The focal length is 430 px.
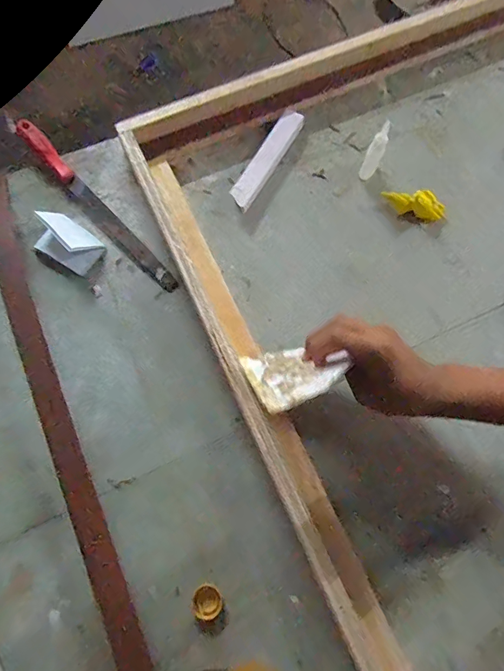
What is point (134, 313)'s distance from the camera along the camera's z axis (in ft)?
1.695

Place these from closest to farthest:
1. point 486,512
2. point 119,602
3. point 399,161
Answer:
1. point 119,602
2. point 486,512
3. point 399,161

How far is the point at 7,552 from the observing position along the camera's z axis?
0.428m

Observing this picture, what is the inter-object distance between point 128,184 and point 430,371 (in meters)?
0.440

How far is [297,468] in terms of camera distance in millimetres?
425

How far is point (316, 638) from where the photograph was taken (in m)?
0.409

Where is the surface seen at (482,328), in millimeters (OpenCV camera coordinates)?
(276, -9, 511)

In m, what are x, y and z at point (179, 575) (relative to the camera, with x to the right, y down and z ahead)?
(-0.071, 0.235, 0.416)

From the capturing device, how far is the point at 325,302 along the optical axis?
52.5 centimetres

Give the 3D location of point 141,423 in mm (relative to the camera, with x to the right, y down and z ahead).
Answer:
(-122, 97, 469)

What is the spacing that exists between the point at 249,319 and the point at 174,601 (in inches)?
11.82

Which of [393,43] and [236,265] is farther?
[393,43]

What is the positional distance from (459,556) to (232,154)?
55.2 cm

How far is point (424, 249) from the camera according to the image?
54.9cm

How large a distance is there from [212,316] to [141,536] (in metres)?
0.233

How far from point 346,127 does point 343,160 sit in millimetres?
58

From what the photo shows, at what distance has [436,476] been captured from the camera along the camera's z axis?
0.458 metres

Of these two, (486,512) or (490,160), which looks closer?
(486,512)

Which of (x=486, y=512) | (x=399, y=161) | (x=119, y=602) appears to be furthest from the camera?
(x=399, y=161)

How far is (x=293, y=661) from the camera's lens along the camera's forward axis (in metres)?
0.400

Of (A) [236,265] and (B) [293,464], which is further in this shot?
(A) [236,265]

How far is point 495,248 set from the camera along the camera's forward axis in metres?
0.542

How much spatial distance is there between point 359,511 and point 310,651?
0.136 m
